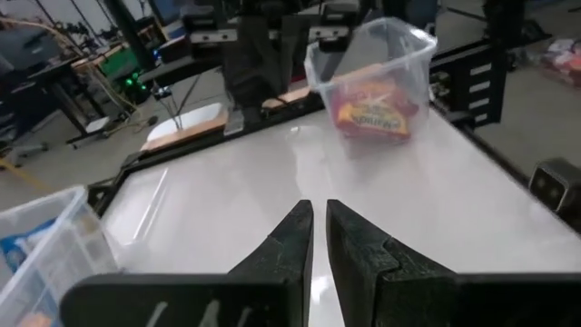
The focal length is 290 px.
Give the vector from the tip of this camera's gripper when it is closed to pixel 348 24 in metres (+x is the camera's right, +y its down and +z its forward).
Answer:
(0.051, -0.177, 0.215)

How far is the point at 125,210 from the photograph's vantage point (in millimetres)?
627

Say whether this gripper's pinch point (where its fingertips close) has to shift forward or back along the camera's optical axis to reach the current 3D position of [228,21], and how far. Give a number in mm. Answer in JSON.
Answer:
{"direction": "forward", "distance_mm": 193}

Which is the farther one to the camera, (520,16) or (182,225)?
(520,16)

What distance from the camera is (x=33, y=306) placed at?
0.315m

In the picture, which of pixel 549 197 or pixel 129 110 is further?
pixel 129 110

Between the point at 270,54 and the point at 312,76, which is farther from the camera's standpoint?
the point at 312,76

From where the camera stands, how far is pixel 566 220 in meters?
0.312

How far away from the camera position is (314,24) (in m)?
0.317

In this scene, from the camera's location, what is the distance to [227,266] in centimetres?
41.6

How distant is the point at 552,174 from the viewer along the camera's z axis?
31.6 cm

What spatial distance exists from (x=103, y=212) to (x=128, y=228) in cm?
12.6

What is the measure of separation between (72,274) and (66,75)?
4.866 metres

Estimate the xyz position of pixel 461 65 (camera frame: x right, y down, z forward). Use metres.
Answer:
(0.389, -0.233, 0.671)

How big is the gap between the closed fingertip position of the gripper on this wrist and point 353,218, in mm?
23

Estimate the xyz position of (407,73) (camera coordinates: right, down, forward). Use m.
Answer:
(0.166, -0.136, 0.426)

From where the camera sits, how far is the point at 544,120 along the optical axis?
5.449ft

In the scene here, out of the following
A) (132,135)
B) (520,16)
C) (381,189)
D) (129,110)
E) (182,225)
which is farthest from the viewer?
(129,110)

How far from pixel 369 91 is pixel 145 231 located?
466 millimetres

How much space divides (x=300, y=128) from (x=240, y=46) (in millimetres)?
376

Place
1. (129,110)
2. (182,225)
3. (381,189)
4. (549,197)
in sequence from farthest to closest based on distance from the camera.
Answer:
(129,110) → (182,225) → (381,189) → (549,197)

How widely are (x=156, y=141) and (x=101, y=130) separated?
3593 millimetres

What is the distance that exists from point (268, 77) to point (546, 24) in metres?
3.297

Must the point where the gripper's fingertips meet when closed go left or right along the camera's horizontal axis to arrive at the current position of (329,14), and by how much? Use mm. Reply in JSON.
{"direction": "right", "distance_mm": 29}

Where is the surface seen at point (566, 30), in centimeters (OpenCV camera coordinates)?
(215.2, -107.5, 229.9)

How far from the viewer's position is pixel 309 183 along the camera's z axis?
0.507 meters

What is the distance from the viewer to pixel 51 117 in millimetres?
4556
